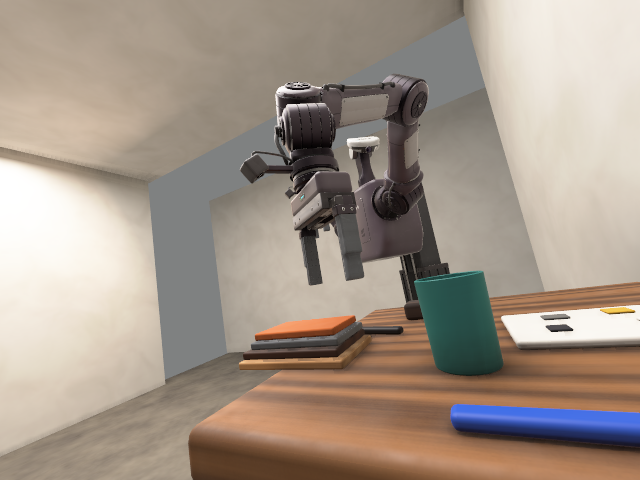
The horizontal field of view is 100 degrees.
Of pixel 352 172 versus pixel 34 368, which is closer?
pixel 34 368

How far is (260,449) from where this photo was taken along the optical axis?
20.4cm

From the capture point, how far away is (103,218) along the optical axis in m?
3.169

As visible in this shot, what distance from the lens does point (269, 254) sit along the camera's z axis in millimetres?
4270

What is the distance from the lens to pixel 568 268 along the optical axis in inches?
47.60

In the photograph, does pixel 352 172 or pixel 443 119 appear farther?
pixel 352 172

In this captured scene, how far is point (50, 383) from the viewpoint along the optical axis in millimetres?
2495

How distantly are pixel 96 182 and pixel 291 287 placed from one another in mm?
2749

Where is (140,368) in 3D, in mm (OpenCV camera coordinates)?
(-2101, 1504, 3163)

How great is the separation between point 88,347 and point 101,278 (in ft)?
2.361

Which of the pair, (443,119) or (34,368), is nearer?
(34,368)

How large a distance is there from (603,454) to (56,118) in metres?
3.453

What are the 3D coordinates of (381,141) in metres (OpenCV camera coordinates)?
(0.799, -1.280, 3.511)

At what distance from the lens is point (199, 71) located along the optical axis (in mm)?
2104

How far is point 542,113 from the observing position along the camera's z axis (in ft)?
3.522

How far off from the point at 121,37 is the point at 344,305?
3.315 metres

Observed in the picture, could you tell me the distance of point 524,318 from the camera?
0.370m

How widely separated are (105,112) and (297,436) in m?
3.106

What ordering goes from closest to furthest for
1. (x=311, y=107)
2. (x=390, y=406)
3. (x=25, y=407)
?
(x=390, y=406), (x=311, y=107), (x=25, y=407)

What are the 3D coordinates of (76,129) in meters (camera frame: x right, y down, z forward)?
(-2.252, -1.022, 2.499)

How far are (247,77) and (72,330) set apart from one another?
9.759 feet

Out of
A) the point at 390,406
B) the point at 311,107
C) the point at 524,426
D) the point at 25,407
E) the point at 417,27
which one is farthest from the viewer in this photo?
the point at 25,407

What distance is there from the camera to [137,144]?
2.885m
